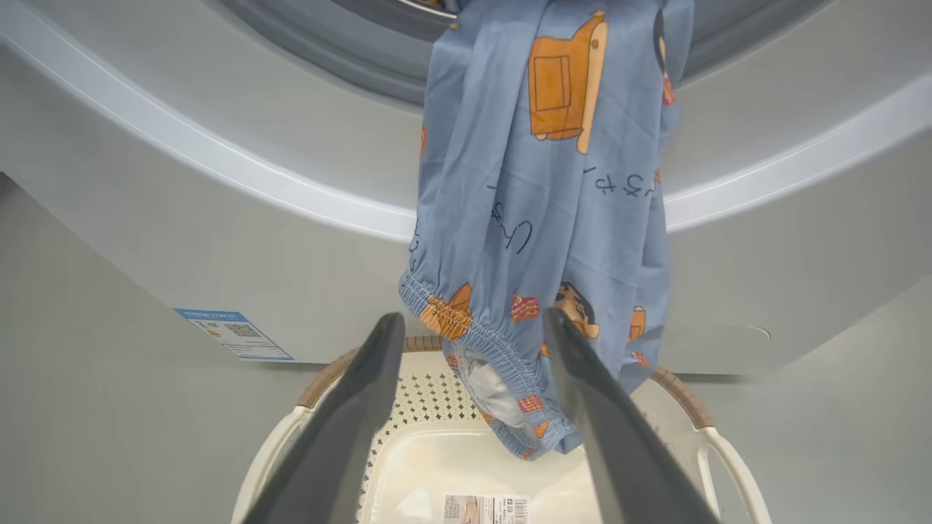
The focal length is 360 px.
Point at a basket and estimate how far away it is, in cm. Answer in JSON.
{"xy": [438, 455], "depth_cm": 33.8}
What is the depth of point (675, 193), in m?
0.206
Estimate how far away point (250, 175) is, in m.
0.194
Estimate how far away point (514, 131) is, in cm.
14.9
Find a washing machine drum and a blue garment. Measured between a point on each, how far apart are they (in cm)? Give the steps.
Washing machine drum: pixel (364, 38), depth: about 15.6 cm
Blue garment: pixel (542, 230), depth: about 16.2 cm
Offset in the image plane: about 11.6 cm
Depth offset = 16.2 - 15.6 = 0.6 cm
Straight-line distance = sqrt(offset in the image plane^2 + depth offset^2) = sqrt(11.6^2 + 0.6^2) = 11.6 cm
